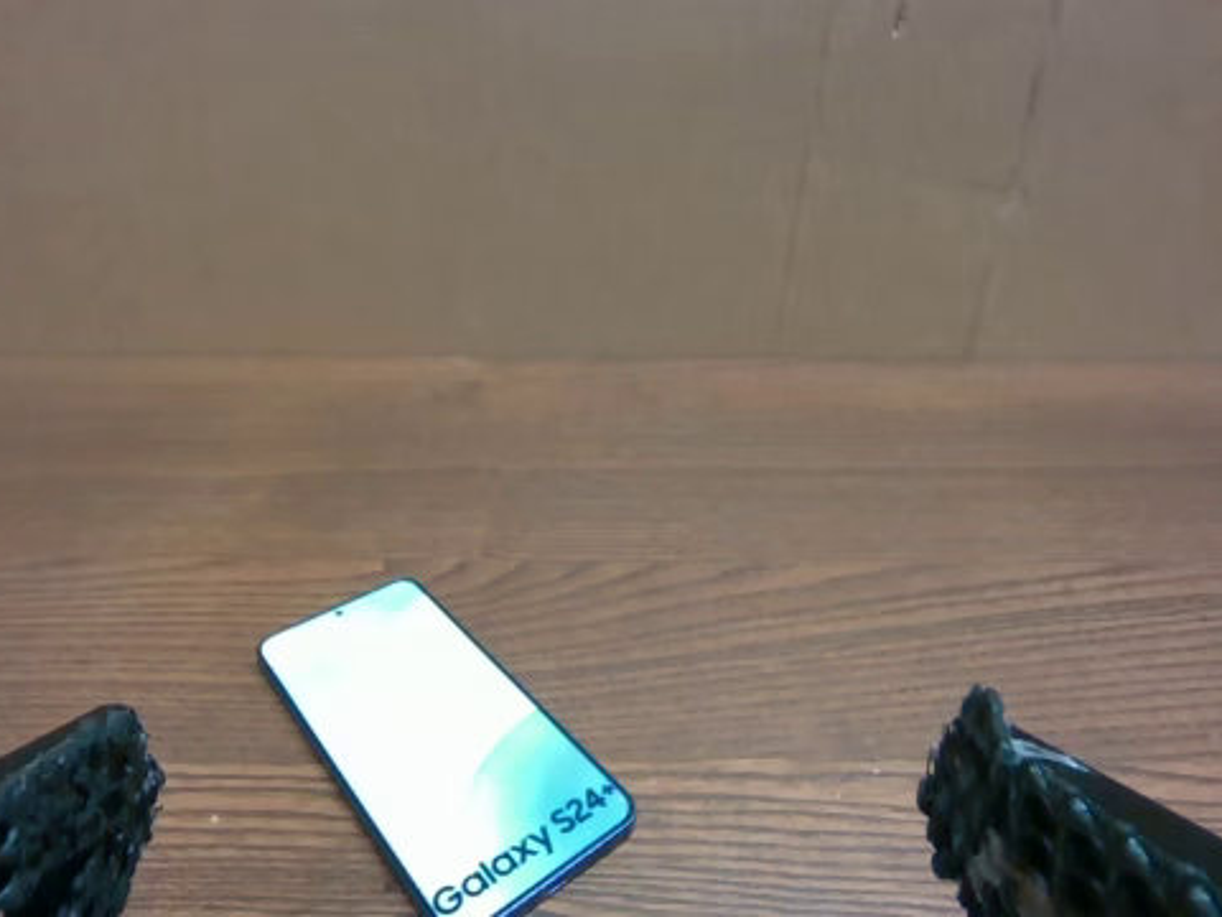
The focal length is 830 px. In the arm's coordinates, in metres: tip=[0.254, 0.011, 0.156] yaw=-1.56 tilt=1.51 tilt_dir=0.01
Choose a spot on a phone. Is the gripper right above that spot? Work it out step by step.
Phone: at (490, 806)
Going straight down, the gripper lands: below the image
Gap right in the image ≈ -0.018 m
Gap up in the image ≈ 0.112 m
Image right, in the arm's axes = (cos(yaw), sin(yaw)) = (cos(-1.56), sin(-1.56)) = (0.011, -1.000)
Image up, in the arm's axes = (-sin(yaw), cos(yaw)) = (1.000, 0.011)
Move = gap right × image right + gap up × image up = -0.018 × (0.011, -1.000) + 0.112 × (1.000, 0.011) = (0.112, 0.019) m
Target = tip + move = (0.254, 0.011) + (0.112, 0.019) = (0.366, 0.030) m
Distance to move = √(0.112² + 0.019²) = 0.114 m
Lined up (within 0.02 m)? 0.114 ≥ 0.02, so no
